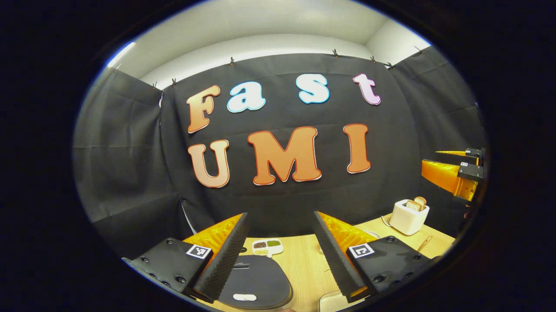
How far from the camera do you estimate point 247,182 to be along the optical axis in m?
0.751

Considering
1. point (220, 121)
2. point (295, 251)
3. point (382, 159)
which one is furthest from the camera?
point (220, 121)

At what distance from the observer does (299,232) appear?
2.331ft

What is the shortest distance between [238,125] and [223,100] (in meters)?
0.230

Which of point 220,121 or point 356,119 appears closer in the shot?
point 356,119

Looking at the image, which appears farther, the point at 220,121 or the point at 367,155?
the point at 220,121

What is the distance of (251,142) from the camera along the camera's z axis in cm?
73.5

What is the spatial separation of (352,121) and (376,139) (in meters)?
0.175

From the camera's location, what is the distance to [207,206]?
2.788 ft

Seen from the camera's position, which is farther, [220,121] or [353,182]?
[220,121]

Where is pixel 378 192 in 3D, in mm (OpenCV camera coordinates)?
(560, 221, 598)

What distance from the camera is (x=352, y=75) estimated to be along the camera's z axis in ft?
2.042

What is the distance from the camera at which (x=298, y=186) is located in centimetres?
70.3

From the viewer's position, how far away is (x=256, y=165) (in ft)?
2.425

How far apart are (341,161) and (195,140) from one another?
88.5cm

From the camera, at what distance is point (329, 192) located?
667mm

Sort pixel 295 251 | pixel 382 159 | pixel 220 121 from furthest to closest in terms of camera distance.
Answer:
1. pixel 220 121
2. pixel 382 159
3. pixel 295 251

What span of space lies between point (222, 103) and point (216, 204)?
740 millimetres

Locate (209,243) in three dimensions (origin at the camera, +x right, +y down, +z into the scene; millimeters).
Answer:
(-51, 73, 75)

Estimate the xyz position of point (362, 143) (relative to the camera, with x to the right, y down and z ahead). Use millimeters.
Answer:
(435, -83, 614)

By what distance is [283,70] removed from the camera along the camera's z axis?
0.715 m

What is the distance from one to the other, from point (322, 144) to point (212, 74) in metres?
0.929

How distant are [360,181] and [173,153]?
1216 millimetres
